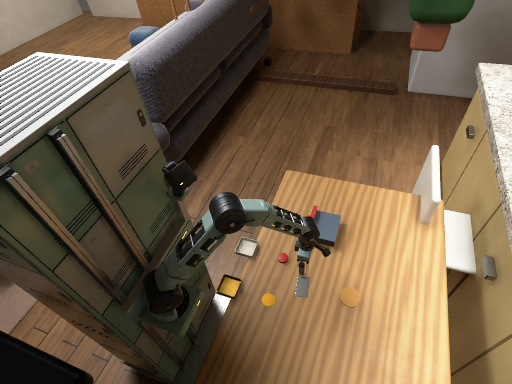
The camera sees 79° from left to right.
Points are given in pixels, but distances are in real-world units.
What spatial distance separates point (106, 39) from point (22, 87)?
6090 mm

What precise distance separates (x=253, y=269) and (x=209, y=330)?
683mm

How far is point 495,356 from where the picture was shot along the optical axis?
1347 mm

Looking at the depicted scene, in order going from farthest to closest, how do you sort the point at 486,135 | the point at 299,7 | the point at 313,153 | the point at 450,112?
1. the point at 299,7
2. the point at 450,112
3. the point at 313,153
4. the point at 486,135

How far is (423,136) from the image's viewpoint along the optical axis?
127.39 inches

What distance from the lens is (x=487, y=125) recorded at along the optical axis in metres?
1.868

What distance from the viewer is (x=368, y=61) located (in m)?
4.468

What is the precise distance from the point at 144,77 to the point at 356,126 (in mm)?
2276

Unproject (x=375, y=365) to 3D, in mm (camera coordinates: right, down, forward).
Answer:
(453, 658, 1172)

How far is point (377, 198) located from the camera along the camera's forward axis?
1.729 metres

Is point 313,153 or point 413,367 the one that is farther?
point 313,153

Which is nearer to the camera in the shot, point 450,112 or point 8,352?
point 8,352

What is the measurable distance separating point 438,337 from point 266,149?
2386 millimetres

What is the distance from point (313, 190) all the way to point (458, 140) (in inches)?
62.19

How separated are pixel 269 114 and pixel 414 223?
2491mm

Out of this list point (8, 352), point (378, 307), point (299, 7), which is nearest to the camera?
point (8, 352)

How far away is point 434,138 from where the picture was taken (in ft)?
10.501

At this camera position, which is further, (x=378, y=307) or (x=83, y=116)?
(x=378, y=307)

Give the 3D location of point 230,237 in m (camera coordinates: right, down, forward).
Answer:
(-0.210, 0.375, 2.549)

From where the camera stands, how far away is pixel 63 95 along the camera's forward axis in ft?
2.637

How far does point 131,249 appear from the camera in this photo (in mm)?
1068

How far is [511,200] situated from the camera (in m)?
1.415

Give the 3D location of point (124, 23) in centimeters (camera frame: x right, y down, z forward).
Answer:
(-274.0, -351.1, 644.5)
